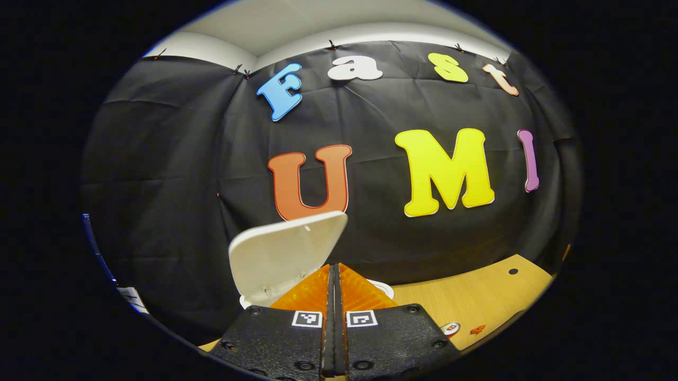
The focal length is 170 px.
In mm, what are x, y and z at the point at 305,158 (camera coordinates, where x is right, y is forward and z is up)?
(-113, 564, 140)

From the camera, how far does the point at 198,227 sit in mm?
461

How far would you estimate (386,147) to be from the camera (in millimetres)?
499

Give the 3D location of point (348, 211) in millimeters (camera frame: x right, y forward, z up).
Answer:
(32, 531, -63)

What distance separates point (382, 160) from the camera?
1.652 ft

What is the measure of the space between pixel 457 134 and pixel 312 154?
50.6cm

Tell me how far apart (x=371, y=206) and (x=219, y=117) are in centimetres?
78.2

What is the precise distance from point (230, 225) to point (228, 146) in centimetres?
37.1

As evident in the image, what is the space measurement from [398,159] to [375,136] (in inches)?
4.37

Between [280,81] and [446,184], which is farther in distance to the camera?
[280,81]

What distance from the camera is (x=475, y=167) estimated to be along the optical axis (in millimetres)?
413

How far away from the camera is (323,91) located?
557 millimetres

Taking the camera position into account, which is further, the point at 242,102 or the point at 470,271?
the point at 242,102

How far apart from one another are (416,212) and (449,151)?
0.831ft

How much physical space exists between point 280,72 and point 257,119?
0.309 m

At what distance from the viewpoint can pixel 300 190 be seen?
562 mm

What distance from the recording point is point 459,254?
0.441m

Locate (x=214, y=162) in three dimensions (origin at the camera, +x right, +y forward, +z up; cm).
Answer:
(-51.6, 55.7, 15.2)

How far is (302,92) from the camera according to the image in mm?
573

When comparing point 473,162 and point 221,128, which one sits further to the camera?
point 221,128

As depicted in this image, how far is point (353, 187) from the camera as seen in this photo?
1.740ft
